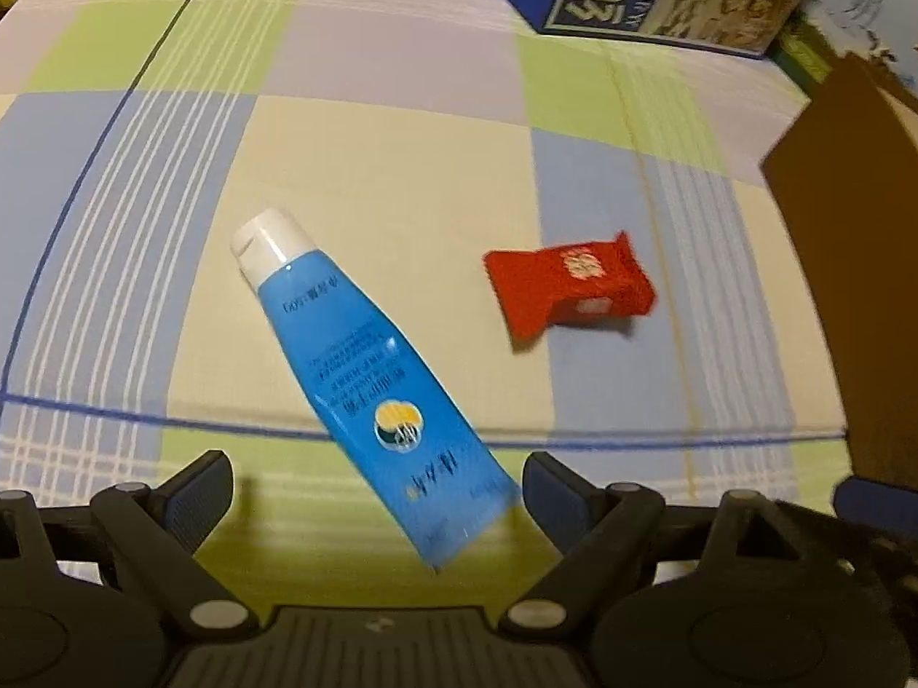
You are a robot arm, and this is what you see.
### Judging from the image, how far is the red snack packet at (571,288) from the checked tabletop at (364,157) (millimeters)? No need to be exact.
112 millimetres.

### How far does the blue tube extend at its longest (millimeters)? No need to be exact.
139 millimetres.

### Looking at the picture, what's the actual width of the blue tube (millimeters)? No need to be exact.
42 millimetres.

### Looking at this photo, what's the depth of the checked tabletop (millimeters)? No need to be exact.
247 millimetres.

